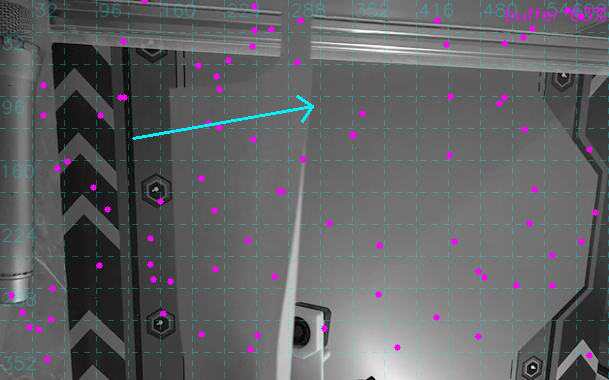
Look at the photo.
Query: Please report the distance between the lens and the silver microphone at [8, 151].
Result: roughly 308 millimeters
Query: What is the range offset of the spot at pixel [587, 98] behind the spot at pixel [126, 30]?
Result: roughly 185 millimeters
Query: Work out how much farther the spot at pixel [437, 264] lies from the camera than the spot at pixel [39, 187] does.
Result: roughly 256 millimeters
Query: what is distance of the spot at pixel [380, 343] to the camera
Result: roughly 658 millimeters
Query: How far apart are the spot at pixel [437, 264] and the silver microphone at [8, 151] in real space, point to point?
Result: roughly 614 millimeters
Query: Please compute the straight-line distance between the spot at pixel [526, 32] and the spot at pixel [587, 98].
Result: roughly 186 millimeters
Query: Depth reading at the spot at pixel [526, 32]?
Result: roughly 634 millimeters
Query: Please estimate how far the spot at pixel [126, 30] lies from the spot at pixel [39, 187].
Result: roughly 234 millimeters
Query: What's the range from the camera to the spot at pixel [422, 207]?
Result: roughly 658 millimeters
